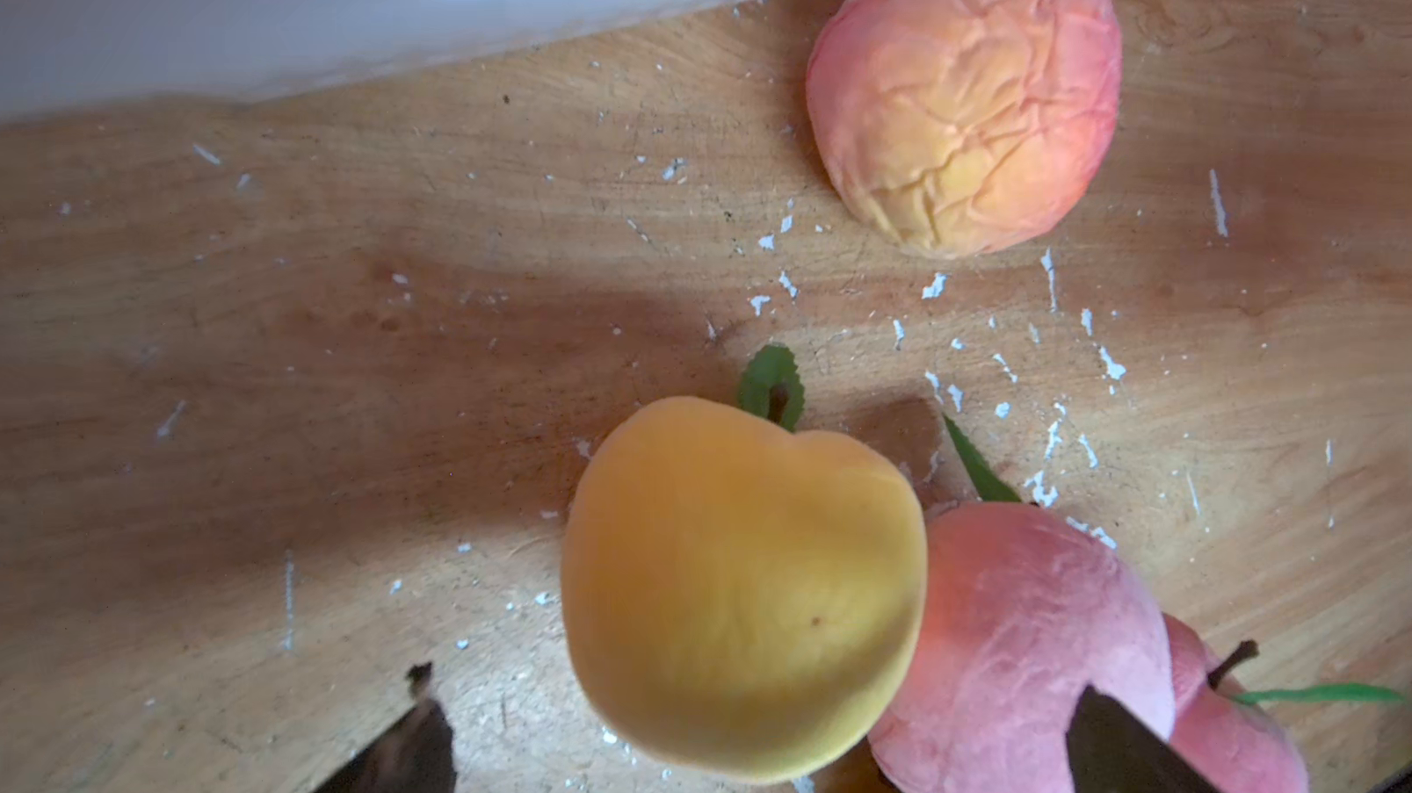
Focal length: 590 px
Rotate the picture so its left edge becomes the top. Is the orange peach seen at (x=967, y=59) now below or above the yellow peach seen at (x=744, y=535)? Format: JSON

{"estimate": "below"}

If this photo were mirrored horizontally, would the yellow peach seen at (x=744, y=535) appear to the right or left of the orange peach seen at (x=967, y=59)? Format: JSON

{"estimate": "right"}

